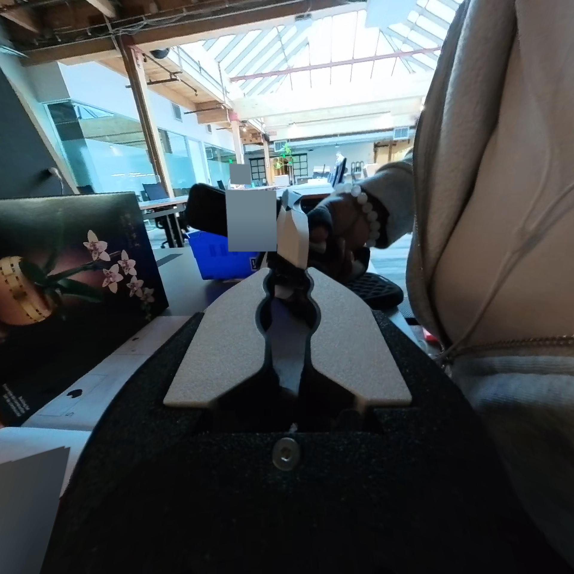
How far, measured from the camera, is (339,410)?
6.8 centimetres

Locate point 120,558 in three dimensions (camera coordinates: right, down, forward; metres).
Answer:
(-0.026, 0.043, 0.038)

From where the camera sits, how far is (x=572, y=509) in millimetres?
93

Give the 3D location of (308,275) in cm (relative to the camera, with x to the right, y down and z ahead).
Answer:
(1.0, -0.6, 11.8)

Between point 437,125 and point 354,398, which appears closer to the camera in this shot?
point 354,398

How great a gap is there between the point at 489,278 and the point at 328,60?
22.143 feet

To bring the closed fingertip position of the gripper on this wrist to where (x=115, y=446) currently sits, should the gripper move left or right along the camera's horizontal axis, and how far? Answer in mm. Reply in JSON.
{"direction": "left", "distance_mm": 39}

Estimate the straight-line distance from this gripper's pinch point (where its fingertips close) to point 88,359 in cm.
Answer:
28.1

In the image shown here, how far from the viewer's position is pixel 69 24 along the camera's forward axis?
3.25 metres

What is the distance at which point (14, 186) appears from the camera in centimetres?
31.1

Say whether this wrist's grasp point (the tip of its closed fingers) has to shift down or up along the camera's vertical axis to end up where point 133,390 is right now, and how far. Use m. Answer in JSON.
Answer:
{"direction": "down", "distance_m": 0.037}

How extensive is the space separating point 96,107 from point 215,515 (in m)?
5.72

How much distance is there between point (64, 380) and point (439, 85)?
41.3 centimetres

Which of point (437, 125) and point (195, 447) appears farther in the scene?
point (437, 125)

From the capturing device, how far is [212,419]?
6.3cm

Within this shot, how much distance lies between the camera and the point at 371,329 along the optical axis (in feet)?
0.28

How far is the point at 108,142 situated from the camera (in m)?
4.17

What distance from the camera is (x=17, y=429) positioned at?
0.666 ft

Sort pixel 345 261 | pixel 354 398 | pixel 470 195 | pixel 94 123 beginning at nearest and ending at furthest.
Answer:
pixel 354 398 → pixel 470 195 → pixel 345 261 → pixel 94 123

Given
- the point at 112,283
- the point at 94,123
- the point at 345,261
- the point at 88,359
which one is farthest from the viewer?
the point at 94,123

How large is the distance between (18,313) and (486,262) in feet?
1.17

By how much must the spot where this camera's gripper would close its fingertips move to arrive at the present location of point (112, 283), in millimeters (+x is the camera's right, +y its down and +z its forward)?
(-224, 4, 166)

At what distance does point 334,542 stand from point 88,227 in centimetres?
35.4

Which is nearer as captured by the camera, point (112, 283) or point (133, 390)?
point (133, 390)

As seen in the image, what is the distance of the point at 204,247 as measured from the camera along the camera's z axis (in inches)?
18.89

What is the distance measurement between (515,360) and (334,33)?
601.0 cm

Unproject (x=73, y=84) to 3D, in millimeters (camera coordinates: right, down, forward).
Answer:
(-3194, -3041, 3611)
